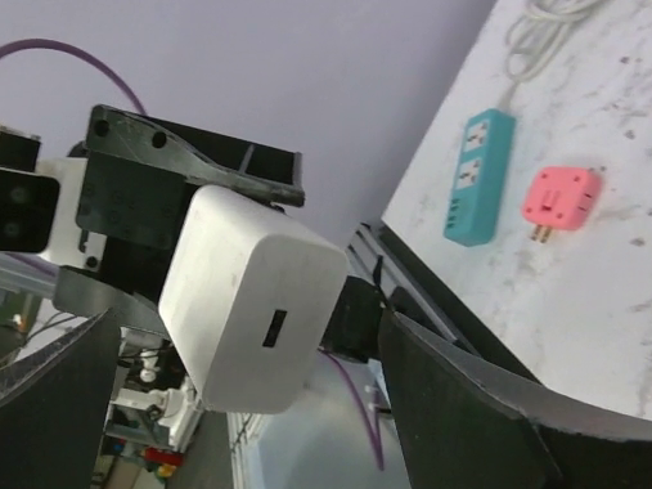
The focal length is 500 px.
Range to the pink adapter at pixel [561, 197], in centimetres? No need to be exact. The pink adapter at pixel [561, 197] sits about 46 centimetres away.
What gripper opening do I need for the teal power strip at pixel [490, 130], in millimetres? The teal power strip at pixel [490, 130]: about 56 millimetres.
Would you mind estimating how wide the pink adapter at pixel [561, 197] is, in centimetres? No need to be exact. That'd be about 6 centimetres.
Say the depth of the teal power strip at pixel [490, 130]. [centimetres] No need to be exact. Its depth is about 57 centimetres.
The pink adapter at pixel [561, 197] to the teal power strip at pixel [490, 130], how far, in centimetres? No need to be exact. 15 centimetres or so.
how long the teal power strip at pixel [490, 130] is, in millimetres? around 162 millimetres
